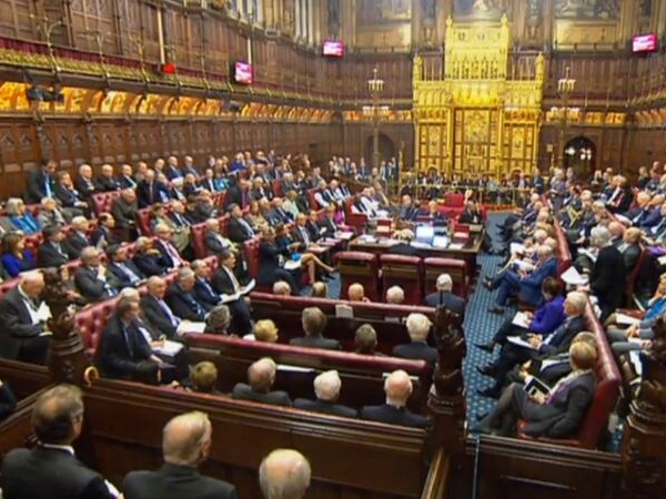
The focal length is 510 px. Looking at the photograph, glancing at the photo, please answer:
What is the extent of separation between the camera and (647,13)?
1888 cm

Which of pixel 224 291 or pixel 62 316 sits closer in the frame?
pixel 62 316

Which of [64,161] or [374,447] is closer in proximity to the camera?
[374,447]

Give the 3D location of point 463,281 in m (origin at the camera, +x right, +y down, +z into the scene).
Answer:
(2.01, 0.49, 7.75)

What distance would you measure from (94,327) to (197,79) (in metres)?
11.5

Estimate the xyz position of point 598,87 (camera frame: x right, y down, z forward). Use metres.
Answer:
(10.73, -6.56, 20.02)

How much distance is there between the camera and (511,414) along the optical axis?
388cm

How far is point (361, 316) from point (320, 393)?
1920mm

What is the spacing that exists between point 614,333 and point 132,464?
4614 mm

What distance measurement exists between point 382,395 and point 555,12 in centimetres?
2124

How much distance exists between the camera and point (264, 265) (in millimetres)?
8011

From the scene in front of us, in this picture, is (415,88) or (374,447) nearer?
(374,447)

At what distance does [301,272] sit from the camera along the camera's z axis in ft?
29.2

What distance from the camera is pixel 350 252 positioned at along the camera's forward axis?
831cm

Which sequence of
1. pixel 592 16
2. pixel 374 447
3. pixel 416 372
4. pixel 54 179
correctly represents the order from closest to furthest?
pixel 374 447
pixel 416 372
pixel 54 179
pixel 592 16

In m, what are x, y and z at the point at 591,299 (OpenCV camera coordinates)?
(3.00, 0.59, 5.77)

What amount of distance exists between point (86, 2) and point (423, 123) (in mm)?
13856

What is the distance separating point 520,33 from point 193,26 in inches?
517

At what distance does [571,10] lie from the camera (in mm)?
20014

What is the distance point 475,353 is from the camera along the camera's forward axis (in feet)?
20.7

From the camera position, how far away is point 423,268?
7744 mm

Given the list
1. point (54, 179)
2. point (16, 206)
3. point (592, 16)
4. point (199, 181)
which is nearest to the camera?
point (16, 206)

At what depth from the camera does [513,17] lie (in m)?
20.5
